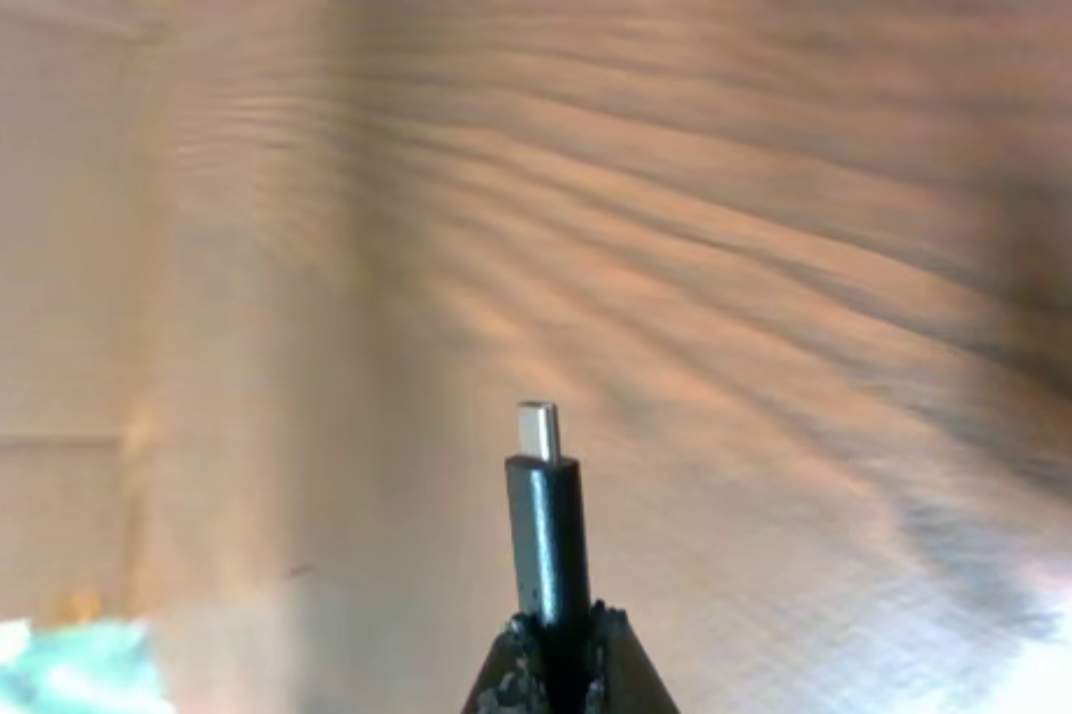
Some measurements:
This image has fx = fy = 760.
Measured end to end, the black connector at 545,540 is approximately 28 mm.
